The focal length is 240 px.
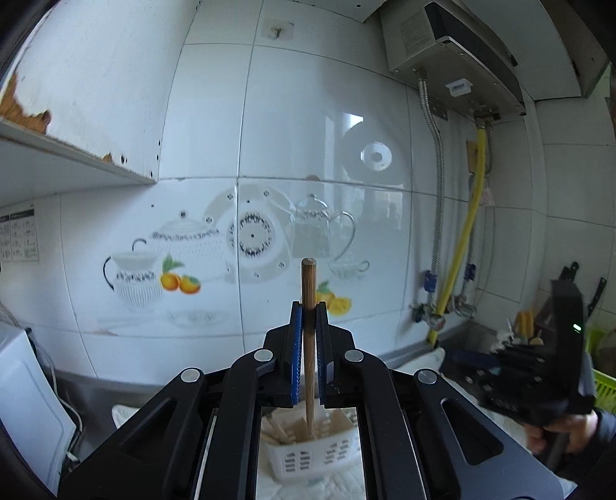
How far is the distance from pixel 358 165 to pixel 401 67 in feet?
0.72

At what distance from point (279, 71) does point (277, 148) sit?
5.73 inches

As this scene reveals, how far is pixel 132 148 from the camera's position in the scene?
178 mm

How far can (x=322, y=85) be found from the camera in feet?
1.14

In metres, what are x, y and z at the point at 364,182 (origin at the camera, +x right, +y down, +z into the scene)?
(0.095, -0.117, 0.402)

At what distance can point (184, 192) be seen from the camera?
0.30 metres

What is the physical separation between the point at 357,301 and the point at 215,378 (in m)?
0.39

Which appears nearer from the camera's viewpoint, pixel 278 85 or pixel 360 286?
pixel 278 85

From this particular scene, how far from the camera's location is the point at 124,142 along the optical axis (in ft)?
0.51

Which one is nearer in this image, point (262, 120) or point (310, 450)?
point (310, 450)

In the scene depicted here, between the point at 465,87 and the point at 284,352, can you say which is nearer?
the point at 284,352

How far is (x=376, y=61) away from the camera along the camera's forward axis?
37.1 centimetres

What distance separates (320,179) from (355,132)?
0.11 m

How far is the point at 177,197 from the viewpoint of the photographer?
0.988 ft

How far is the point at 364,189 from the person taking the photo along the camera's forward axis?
40.4cm

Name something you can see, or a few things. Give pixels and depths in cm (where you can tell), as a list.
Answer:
- wooden chopstick (309, 308): 11.7 cm
- white utensil holder (308, 458)

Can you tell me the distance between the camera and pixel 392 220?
1.430 feet

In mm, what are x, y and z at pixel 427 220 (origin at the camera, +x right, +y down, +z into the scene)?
(253, -62, 469)
